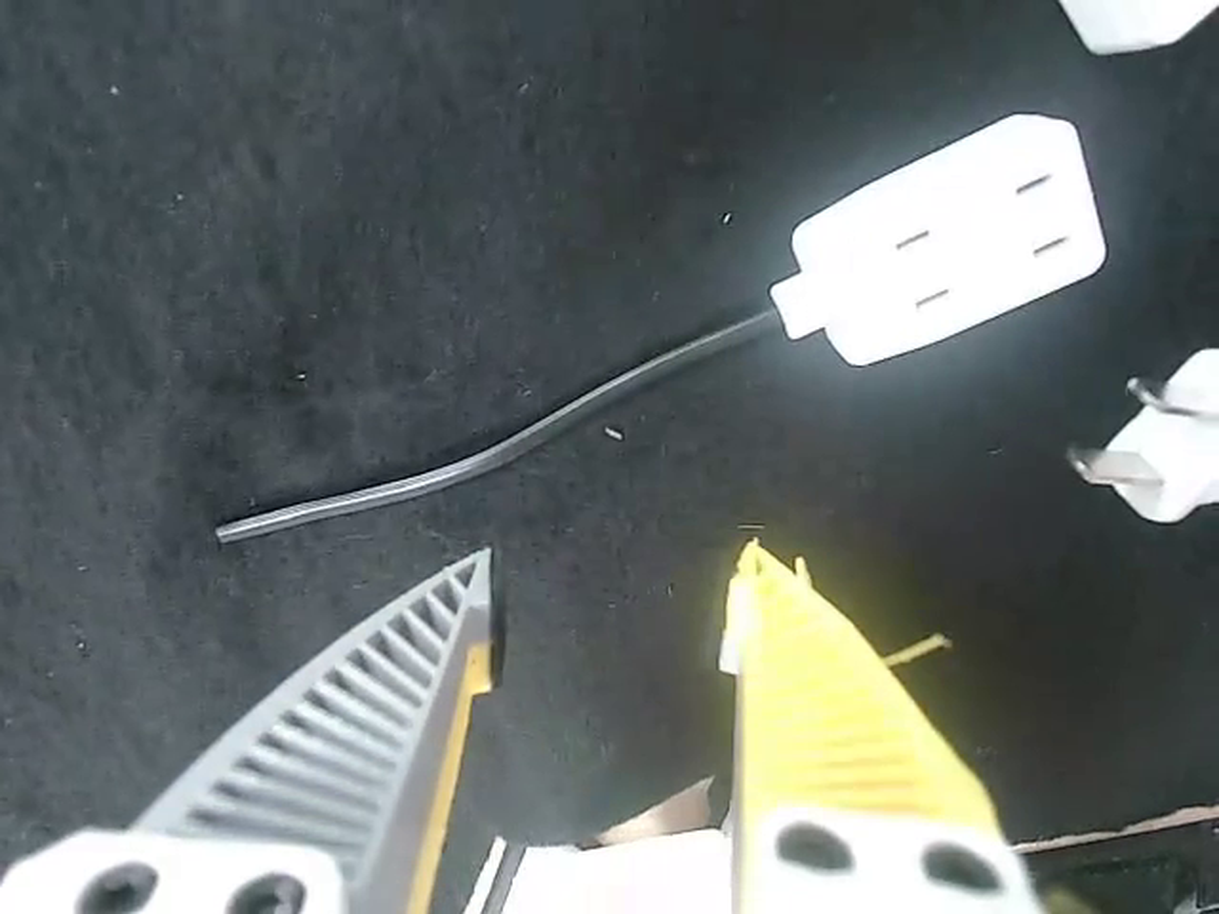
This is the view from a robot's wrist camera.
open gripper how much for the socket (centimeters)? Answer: 3 cm
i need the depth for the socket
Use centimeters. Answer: 15 cm
